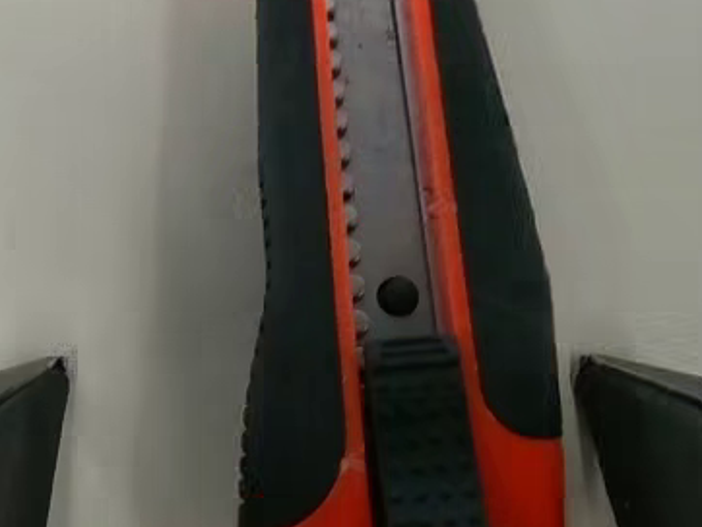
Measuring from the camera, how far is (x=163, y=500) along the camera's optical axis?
0.309 feet

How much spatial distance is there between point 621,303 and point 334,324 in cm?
4.5

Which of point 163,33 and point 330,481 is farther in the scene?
point 163,33

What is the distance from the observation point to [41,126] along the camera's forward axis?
0.111m

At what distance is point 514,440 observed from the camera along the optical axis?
0.266ft

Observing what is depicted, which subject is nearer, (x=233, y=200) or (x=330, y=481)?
(x=330, y=481)

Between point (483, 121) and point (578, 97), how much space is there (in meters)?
0.033

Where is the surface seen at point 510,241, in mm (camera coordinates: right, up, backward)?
(18, 2, -91)

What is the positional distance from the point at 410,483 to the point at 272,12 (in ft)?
0.202

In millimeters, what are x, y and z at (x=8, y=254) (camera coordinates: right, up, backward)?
(-48, 1, -105)

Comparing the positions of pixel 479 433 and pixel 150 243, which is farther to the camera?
pixel 150 243

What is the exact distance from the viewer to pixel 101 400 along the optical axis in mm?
98

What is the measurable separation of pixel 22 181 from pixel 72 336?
0.025 m

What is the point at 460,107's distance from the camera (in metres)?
0.092

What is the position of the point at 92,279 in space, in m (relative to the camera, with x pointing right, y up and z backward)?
(-0.036, -0.002, -0.103)

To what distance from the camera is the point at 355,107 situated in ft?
0.315

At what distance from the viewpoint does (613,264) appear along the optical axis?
0.110 meters

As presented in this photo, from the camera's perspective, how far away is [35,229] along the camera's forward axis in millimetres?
106

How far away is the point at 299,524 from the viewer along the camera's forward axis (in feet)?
0.248

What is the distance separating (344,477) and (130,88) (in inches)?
2.65

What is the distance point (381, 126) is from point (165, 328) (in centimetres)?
3.8
